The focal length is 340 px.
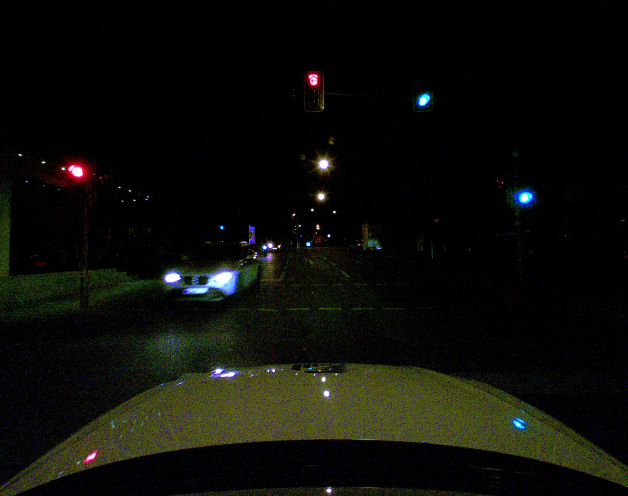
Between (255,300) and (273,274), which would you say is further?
(273,274)

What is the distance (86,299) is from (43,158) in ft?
10.1

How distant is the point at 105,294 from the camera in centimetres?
914

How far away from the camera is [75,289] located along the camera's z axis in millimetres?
9368

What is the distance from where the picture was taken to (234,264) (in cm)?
875

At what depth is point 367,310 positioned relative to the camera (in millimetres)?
7185

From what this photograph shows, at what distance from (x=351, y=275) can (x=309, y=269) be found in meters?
3.39

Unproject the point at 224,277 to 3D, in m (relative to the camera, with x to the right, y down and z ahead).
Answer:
(-2.22, 0.71, 8.27)

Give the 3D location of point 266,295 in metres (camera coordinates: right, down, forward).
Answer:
(-1.31, 1.28, 9.14)

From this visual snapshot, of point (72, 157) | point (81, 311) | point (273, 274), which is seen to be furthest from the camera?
point (273, 274)

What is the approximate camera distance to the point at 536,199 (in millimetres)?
29054

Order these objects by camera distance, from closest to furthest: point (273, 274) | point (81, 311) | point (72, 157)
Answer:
point (81, 311), point (72, 157), point (273, 274)

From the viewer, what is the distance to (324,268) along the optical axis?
58.3ft

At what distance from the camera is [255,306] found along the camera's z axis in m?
7.76

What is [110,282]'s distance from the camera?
10.9m

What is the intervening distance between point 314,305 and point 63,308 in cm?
554

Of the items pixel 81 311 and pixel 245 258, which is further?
pixel 245 258

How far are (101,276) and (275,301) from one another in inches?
238

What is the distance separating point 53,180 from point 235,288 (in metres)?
5.45

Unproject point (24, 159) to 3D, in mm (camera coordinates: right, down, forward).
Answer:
(-6079, -1823, 6961)

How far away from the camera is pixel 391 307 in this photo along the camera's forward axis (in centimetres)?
756

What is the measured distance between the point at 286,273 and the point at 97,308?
340 inches
